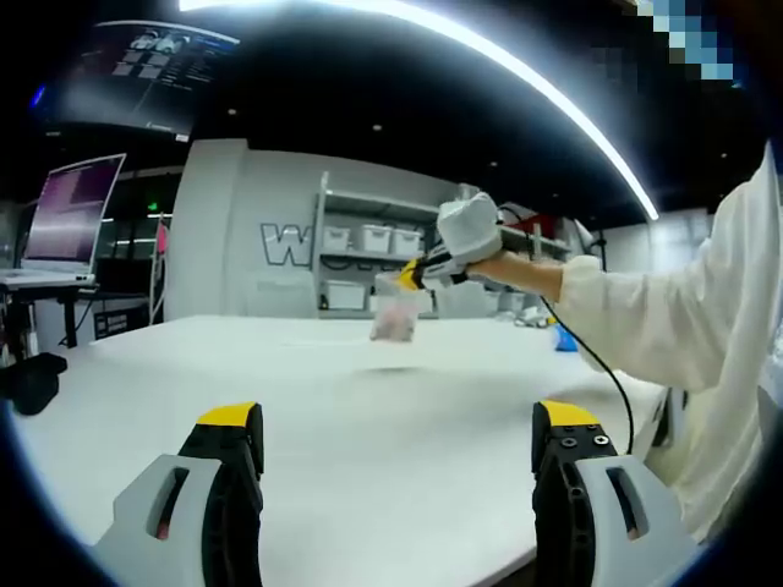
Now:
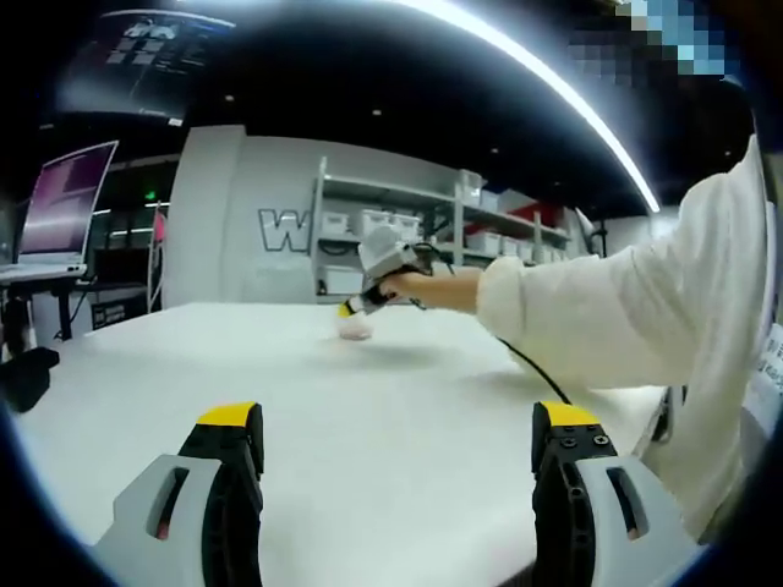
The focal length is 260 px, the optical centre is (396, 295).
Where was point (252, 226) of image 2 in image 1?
[254, 240]
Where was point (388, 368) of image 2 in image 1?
[390, 381]
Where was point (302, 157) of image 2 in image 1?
[304, 172]
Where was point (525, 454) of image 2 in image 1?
[525, 456]
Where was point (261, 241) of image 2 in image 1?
[263, 255]
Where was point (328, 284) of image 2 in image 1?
[330, 298]
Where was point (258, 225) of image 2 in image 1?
[260, 239]
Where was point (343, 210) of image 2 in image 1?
[344, 225]
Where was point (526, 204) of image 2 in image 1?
[526, 217]
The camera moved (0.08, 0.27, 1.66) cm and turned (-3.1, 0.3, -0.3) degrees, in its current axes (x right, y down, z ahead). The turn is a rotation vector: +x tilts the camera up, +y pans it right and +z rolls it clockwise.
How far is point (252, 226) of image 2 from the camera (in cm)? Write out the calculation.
Match in image 1: (254, 240)
Lens distortion: too large to triangulate
Depth by eye ≈ 242.2 cm
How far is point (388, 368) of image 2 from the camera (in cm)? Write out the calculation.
Match in image 1: (390, 381)
Lens distortion: small
Without the rotation = (390, 381) rotated by (3.1, -0.3, 0.3) degrees = (388, 366)
Disparity in y = 366 − 368 = -2 px, too small to triangulate
Depth by eye ≈ 36.4 cm
